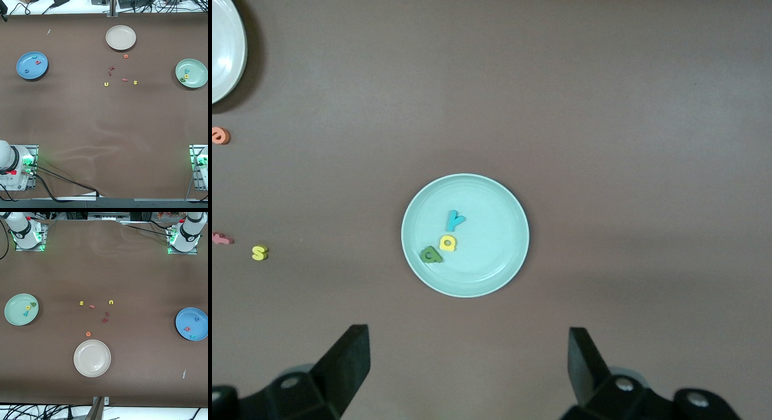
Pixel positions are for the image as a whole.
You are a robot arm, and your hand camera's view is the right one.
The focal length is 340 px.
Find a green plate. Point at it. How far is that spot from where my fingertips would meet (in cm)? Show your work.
Where the fingertips would meet: pixel (471, 335), depth ≈ 16.4 cm
Green plate: pixel (492, 236), depth ≈ 54.5 cm
Forward = object depth - fingertip depth = 54.5 - 16.4 = 38.1 cm
Right of the fingertips ≈ 0.8 cm
Down from the fingertips ≈ -1.9 cm
Distance = sqrt(forward^2 + right^2 + down^2) = sqrt(38.1^2 + 0.8^2 + (-1.9)^2) = 38.2 cm
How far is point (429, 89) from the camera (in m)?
0.511
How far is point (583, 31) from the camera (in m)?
0.493
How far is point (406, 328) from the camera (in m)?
0.582
